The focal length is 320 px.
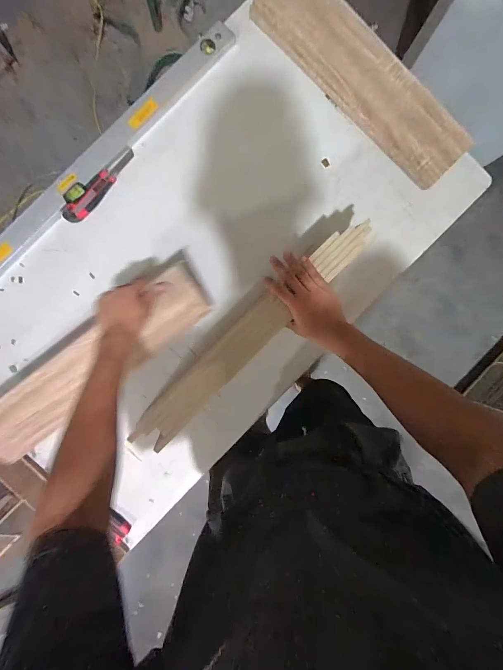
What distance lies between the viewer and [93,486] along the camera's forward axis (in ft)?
1.412

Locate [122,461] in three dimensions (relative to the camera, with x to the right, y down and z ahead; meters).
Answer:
(-0.296, 0.289, 0.729)

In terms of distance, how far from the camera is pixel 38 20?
1.510 m

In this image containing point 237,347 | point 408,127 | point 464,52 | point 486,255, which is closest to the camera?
point 237,347

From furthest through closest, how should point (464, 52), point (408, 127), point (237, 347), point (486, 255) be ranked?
point (486, 255) → point (464, 52) → point (408, 127) → point (237, 347)

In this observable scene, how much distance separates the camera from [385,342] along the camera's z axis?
1.532 m

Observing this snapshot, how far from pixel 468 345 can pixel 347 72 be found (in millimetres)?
1440

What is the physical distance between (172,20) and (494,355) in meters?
2.283

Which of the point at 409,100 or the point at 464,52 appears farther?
the point at 464,52

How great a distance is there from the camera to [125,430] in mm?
732

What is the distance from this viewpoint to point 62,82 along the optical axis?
5.384 feet

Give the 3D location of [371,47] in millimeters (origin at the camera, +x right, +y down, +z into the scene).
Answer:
(262, -630, 697)

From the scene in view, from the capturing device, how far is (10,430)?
653mm

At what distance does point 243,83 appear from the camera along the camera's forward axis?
2.347ft

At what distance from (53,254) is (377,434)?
2.502 feet

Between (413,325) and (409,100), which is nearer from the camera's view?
(409,100)

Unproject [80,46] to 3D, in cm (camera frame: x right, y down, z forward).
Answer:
(-85.0, -144.0, 158.3)

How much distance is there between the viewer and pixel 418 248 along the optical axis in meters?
0.753

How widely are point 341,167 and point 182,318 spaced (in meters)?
0.502

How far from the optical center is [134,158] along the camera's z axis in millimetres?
721

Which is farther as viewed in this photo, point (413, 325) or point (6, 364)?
point (413, 325)

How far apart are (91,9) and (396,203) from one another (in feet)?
6.049

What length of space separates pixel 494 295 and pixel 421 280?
322mm
